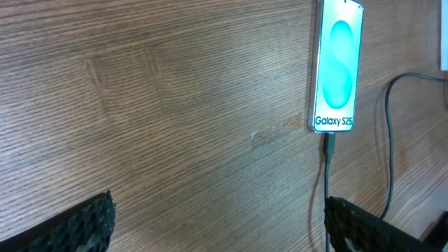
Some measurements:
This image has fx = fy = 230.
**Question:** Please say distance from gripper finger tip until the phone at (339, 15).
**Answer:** 236 mm

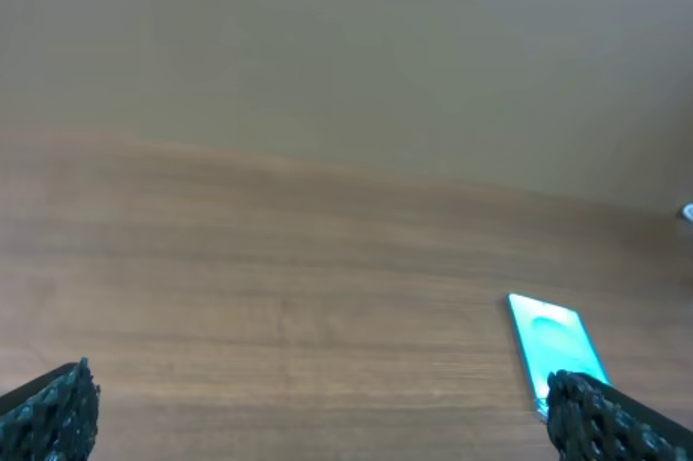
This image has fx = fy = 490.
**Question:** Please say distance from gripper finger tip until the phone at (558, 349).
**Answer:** 367 mm

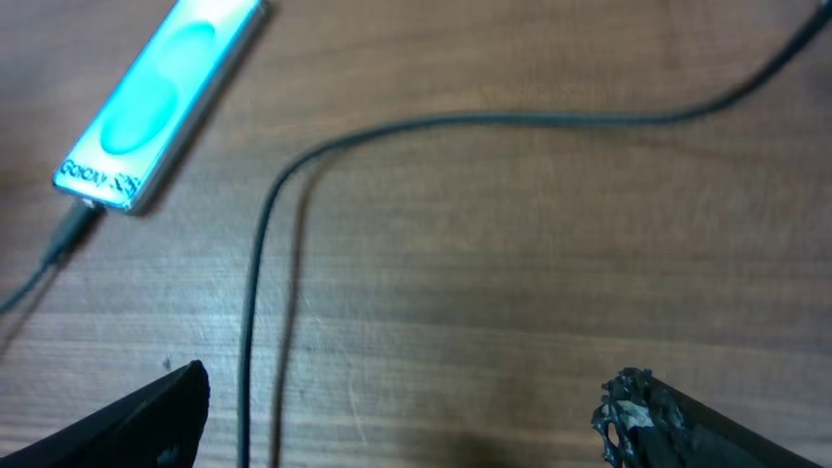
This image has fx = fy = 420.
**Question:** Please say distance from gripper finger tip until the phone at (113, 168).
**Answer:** 201 mm

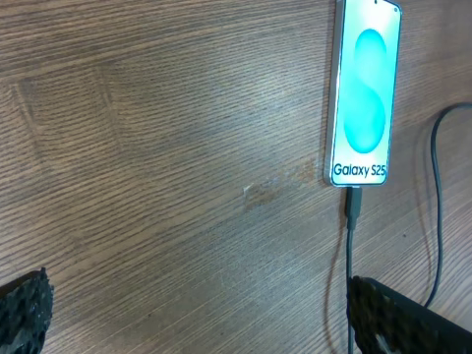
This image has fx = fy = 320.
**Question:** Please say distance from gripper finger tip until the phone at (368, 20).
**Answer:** 237 mm

